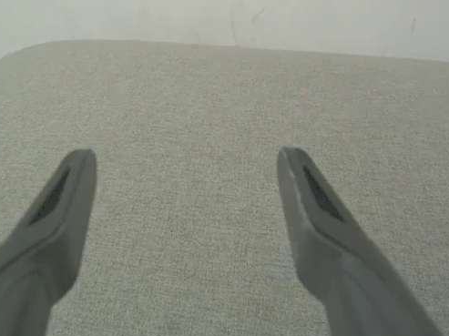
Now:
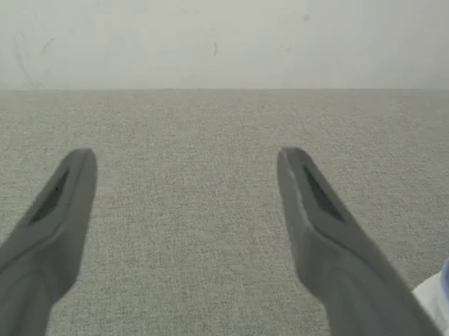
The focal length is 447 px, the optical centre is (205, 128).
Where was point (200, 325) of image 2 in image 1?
[435, 209]
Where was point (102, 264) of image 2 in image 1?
[350, 159]
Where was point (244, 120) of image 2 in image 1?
out of view
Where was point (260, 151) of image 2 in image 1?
out of view
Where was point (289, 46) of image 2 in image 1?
out of view
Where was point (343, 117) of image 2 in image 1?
out of view
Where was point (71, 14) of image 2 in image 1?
out of view
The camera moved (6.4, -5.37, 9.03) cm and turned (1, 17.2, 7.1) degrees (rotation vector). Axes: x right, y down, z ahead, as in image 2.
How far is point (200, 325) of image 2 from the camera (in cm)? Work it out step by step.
In image 1: (435, 209)
Lens distortion: small
With the camera's turn undone = (435, 209) rotated by (-1, -17.2, -7.1) degrees = (292, 190)
Parallax in y = 190 - 325 = -135 px
Pixels from centre = 190 - 128 = 62 px
Depth = (focal length * move down - pixels from centre * move ahead) / parallax = (447 * (-5.37) - 62 * 9.03) / (-135) = (-2400.39 - 559.86) / (-135) = -2960.25 / (-135) = 21.9 cm
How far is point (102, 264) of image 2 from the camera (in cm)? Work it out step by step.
In image 1: (350, 159)
Lens distortion: small
With the camera's turn undone = (350, 159) rotated by (-1, -17.2, -7.1) degrees = (214, 156)
Parallax in x = 214 - 102 = 112 px
Pixels from centre = 214 - 205 = 9 px
Depth = (focal length * move right - pixels from centre * move ahead) / parallax = (447 * 6.4 - 9 * 9.03) / 112 = (2860.8 - 81.27) / 112 = 2779.53 / 112 = 24.8 cm
